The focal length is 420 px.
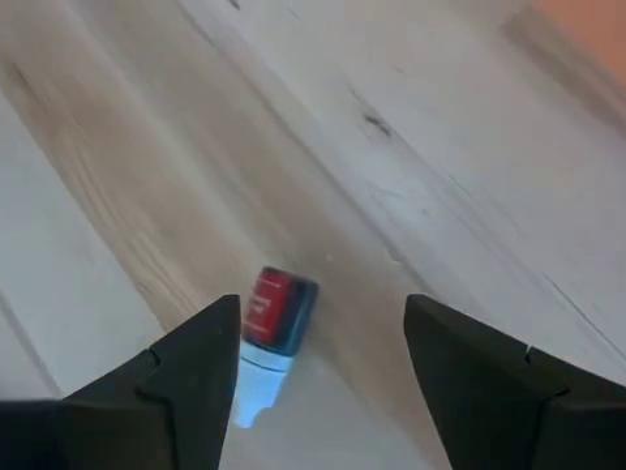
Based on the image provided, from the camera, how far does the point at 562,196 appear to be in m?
0.139

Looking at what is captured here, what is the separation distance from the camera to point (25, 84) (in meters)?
0.162

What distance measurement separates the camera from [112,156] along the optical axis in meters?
0.155

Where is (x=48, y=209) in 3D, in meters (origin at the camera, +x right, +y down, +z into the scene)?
(-0.100, -0.010, 0.154)

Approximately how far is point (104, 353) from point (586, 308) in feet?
0.517

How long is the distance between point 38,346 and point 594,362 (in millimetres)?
184

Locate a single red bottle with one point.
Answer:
(273,321)

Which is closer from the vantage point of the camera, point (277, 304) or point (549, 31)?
point (277, 304)

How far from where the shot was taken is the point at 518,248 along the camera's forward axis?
138 millimetres

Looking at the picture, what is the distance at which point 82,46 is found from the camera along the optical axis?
0.162 metres

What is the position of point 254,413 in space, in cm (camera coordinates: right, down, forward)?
(-1.8, 5.4, 12.7)

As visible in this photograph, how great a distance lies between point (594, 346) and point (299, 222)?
9.7 centimetres

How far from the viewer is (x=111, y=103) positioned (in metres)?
0.158

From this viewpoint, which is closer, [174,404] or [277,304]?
[174,404]

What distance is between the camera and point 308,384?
0.451ft

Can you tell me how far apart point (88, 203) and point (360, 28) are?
0.118m

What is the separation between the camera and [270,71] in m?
0.154

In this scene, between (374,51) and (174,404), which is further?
(374,51)
